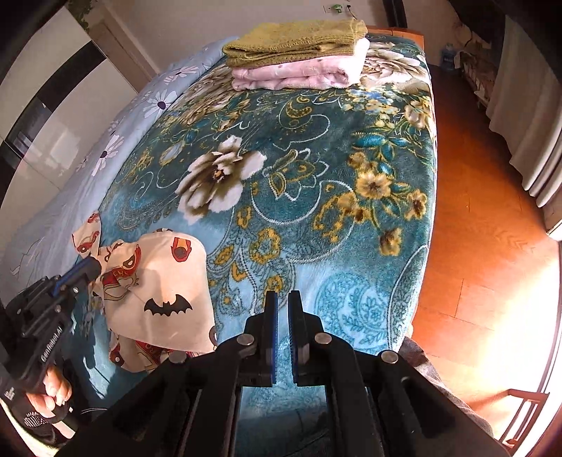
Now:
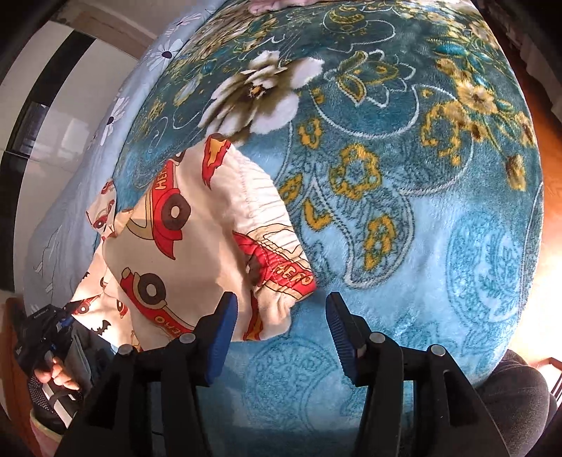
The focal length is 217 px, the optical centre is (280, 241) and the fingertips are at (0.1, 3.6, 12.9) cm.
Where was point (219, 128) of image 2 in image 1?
[189, 199]
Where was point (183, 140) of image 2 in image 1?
[163, 200]
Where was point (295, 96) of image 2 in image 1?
[241, 186]
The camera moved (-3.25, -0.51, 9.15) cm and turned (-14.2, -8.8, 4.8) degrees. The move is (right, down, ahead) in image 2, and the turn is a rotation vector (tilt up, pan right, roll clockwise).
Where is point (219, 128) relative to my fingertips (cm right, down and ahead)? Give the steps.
In image 1: (189, 199)
Lens distortion: too large to triangulate
Depth ≈ 20.7 cm
Right of the camera ≈ -6.8 cm
Down from the camera ≈ -12.4 cm
From the fingertips = (right, down, depth) - fingertips = (-6.8, -12.4, 20.7) - (0.1, 3.6, 12.9) = (-6.9, -16.0, 7.8) cm
Between the fingers? no
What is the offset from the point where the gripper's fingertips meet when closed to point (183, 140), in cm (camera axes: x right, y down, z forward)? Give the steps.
In image 1: (163, 200)
Lens distortion: too large to triangulate
Depth ≈ 24.6 cm
Right of the camera ≈ -13.0 cm
Down from the camera ≈ -13.4 cm
From the fingertips = (right, down, depth) - fingertips = (-13.0, -13.4, 24.6) - (0.1, 3.6, 12.9) = (-13.1, -17.0, 11.7) cm
Between the fingers? no
